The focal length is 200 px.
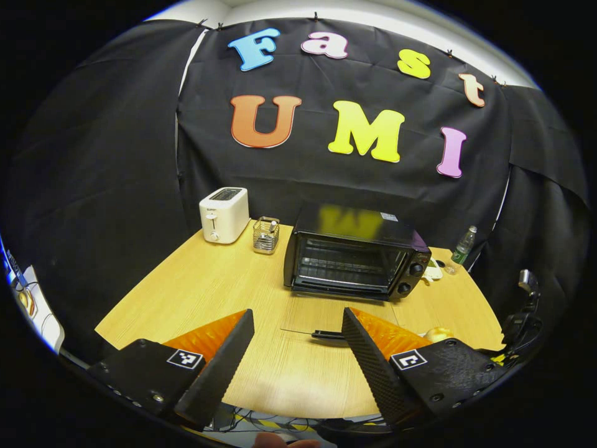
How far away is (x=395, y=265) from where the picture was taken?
0.43 m

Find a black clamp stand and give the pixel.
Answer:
(527,313)

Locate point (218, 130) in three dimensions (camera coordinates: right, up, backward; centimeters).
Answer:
(-36.0, 47.4, -75.0)

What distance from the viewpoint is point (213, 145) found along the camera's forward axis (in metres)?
0.77

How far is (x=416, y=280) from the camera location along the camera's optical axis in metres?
0.40

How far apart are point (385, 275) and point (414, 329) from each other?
0.19 m

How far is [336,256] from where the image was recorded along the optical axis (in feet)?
1.79

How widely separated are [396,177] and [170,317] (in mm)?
1000

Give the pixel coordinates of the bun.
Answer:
(439,334)

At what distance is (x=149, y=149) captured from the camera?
1.906 ft

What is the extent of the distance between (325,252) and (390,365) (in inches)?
19.47

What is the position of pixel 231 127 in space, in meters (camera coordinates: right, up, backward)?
(-0.303, 0.488, -0.756)

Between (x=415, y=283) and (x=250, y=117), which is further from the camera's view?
(x=250, y=117)

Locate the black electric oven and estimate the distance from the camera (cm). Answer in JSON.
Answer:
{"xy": [356, 257], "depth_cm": 54.1}

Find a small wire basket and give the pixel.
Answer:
(266, 234)

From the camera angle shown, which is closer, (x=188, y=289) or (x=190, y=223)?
(x=188, y=289)

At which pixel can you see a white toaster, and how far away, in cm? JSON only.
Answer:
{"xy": [224, 214], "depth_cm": 60.1}

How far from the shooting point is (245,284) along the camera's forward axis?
0.49 m

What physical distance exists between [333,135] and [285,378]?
0.93 metres

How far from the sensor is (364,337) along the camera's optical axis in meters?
0.10

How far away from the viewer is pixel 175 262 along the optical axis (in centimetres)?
53.1

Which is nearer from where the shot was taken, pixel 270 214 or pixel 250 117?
pixel 250 117
